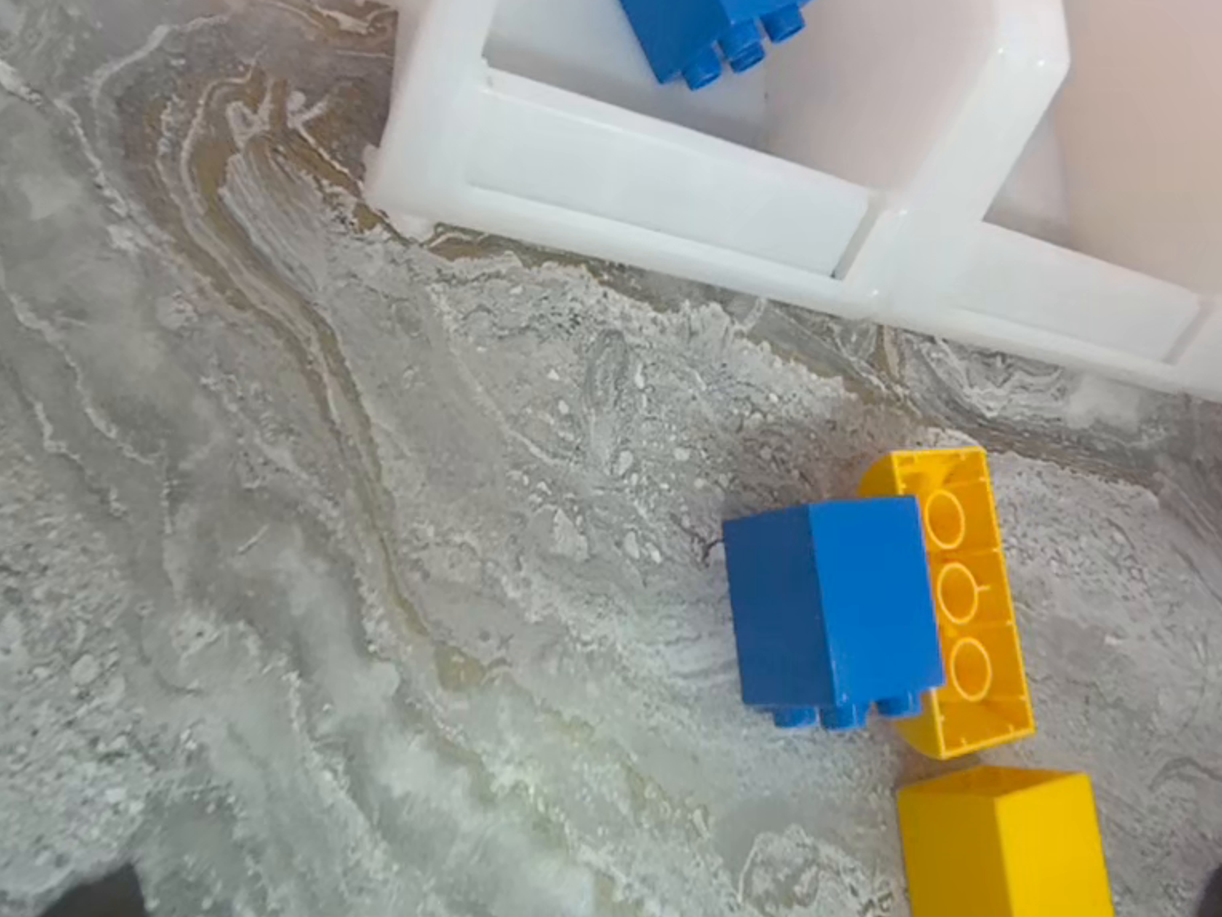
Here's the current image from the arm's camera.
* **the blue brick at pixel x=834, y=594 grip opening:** 0.043m
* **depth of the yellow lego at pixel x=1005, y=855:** 0.229m
